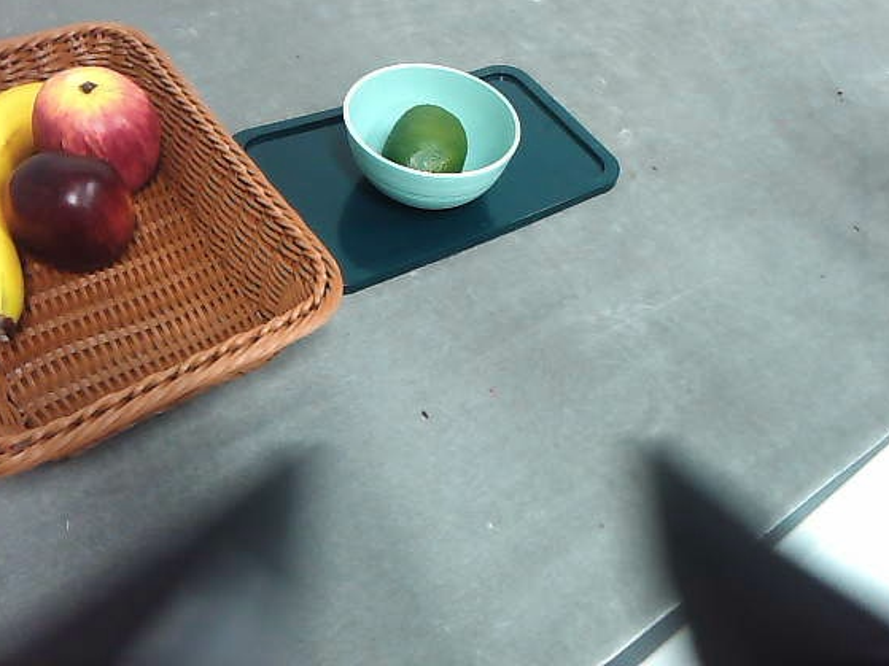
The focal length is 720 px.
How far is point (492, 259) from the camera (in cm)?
49.5
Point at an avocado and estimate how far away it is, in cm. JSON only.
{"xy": [427, 140], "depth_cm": 49.6}
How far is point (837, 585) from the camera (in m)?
0.076
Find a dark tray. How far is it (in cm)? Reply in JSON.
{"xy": [554, 158], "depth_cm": 57.1}
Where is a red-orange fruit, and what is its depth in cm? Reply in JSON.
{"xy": [99, 121], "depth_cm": 41.3}
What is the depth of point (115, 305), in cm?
41.0
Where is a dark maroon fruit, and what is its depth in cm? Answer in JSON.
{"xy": [72, 210], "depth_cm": 38.1}
